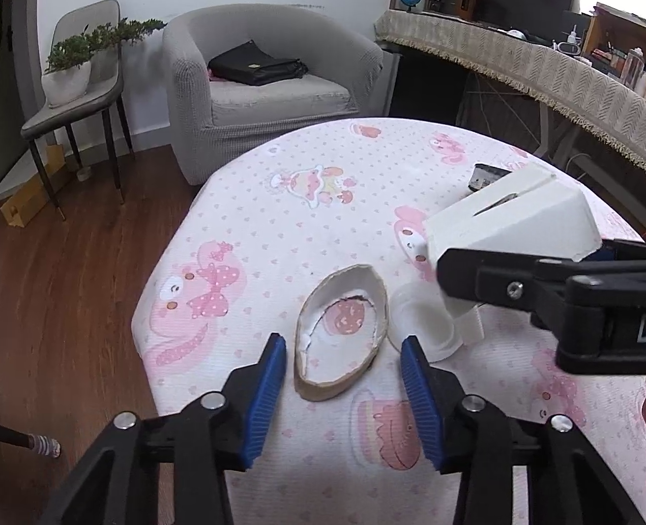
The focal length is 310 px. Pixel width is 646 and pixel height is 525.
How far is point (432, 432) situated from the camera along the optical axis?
0.073 metres

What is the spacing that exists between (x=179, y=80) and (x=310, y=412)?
2.783ft

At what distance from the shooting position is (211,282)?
0.498 feet

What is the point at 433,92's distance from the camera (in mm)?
1353

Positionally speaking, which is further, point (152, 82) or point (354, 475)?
point (152, 82)

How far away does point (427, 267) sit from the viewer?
172mm

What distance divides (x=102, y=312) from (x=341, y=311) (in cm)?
82.9

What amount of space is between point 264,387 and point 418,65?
157.4cm

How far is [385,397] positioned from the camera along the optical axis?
117 millimetres

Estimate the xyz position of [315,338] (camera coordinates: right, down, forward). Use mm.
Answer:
(-4, 33, 135)

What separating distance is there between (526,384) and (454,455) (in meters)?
0.092

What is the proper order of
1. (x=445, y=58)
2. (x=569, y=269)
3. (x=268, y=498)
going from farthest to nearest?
(x=445, y=58)
(x=268, y=498)
(x=569, y=269)

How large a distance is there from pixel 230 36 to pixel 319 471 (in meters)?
1.419

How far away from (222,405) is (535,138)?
155.4cm

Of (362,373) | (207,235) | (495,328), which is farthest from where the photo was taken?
(207,235)

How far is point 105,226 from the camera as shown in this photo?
0.923 m

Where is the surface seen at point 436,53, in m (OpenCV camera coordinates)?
(0.456, -0.873, 1.027)

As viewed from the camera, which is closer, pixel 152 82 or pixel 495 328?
pixel 495 328

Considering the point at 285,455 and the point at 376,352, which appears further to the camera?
the point at 376,352

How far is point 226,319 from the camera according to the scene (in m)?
0.138

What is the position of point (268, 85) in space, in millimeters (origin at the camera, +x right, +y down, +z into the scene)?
(-191, -595, 927)

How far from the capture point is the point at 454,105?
1.429 metres

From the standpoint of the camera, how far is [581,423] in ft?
0.333
